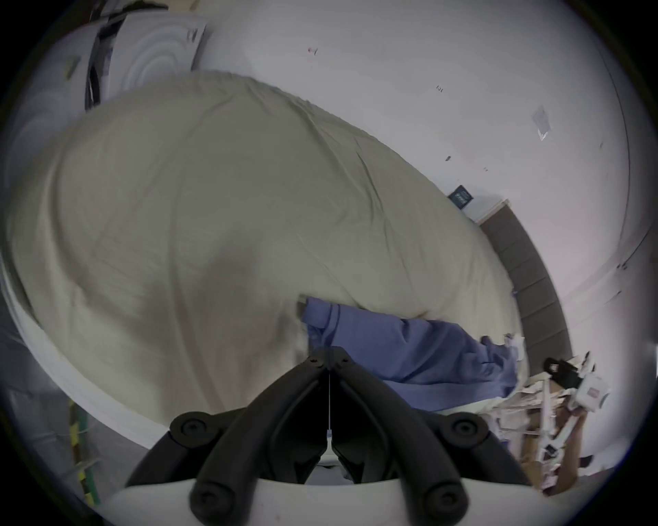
Depth reading at the point at (271, 365), in inches? 6
Who's farther from the camera here, the point at (293, 149) or the point at (181, 354)? point at (293, 149)
How far is the point at (269, 279) from me, looking through this camera, in inches? 8
Need depth of the point at (284, 116) from the camera. Give it in inches. 18
